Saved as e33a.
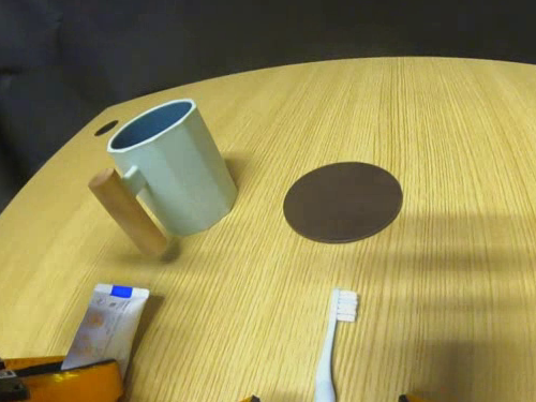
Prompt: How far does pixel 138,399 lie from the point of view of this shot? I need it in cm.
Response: roughly 18.0 cm

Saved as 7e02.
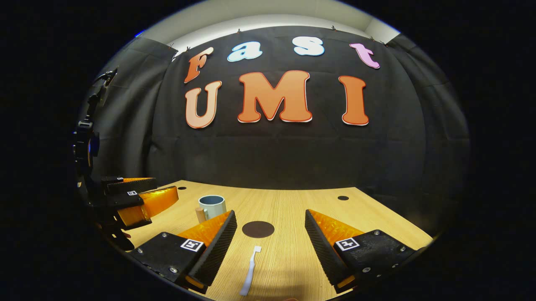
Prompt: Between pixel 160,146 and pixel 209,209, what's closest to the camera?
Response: pixel 209,209

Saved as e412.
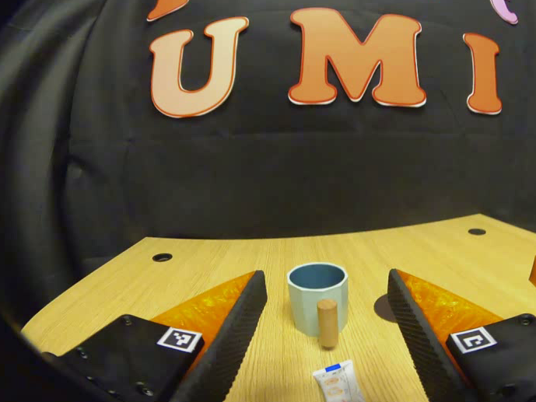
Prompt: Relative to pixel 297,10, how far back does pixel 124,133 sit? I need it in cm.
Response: roughly 19.5 cm

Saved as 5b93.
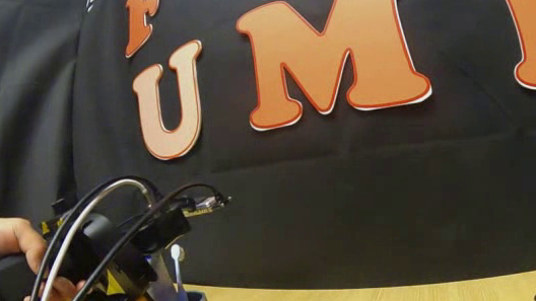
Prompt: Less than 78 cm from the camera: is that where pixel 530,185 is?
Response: yes

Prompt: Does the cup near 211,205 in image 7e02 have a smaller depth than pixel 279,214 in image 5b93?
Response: yes

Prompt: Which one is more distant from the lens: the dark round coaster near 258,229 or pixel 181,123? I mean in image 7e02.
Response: pixel 181,123

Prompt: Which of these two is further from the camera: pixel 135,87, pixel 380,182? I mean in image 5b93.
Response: pixel 135,87

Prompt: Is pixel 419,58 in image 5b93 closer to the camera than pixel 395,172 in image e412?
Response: yes

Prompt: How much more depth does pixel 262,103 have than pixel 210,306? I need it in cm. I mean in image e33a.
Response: roughly 23.6 cm

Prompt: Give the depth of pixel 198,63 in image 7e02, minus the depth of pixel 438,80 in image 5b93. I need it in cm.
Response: 16.0 cm

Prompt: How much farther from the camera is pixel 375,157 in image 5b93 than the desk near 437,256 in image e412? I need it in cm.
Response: 17.2 cm

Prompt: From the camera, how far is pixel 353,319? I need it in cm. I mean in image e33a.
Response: roughly 17.7 cm

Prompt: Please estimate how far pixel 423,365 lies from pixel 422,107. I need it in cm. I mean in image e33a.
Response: roughly 30.5 cm

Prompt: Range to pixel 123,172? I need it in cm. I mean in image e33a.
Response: roughly 25.0 cm

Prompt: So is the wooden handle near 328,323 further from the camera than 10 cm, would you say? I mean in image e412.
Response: yes

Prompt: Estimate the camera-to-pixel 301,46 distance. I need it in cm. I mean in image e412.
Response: roughly 53.9 cm

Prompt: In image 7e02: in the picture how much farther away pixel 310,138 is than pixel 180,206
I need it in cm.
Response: roughly 21.6 cm

